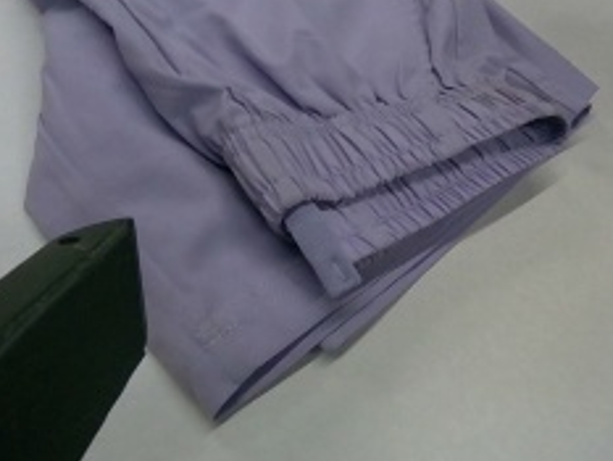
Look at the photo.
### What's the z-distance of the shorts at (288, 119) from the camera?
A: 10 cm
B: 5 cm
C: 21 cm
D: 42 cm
C

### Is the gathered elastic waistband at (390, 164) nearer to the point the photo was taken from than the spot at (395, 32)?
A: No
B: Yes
B

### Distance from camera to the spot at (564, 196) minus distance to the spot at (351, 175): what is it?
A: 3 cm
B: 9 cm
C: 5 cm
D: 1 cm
C

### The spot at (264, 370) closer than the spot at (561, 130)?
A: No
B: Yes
B

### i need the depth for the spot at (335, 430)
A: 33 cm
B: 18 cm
B

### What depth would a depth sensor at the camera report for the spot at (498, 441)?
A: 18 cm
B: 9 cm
A

